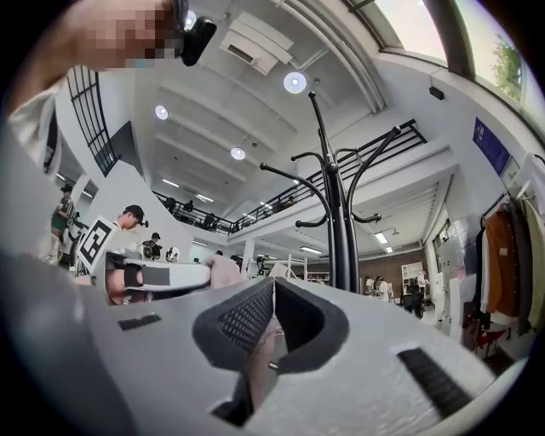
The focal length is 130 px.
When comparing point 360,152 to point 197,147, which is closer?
point 360,152

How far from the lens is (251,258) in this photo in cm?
410.3

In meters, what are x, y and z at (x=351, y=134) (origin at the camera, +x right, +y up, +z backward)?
(1.873, 1.996, -2.611)

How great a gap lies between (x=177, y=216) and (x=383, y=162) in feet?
24.744

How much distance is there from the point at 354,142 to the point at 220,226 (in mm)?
6498

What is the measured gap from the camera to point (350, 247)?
225mm

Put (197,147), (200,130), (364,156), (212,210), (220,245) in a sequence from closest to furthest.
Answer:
(364,156), (200,130), (197,147), (220,245), (212,210)

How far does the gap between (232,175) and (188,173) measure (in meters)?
2.606

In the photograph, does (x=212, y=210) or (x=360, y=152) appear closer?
(x=360, y=152)

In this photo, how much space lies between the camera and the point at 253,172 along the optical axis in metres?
6.266

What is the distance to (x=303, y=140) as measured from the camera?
12.903ft

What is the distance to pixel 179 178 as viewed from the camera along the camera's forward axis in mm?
6504

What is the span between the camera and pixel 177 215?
5284 millimetres

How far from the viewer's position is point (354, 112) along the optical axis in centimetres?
255.1

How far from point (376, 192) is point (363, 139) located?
61.75 inches

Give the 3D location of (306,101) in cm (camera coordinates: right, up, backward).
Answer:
(94.8, 345.3, -308.9)

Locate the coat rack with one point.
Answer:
[336,204]

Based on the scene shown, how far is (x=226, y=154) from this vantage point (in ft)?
17.572
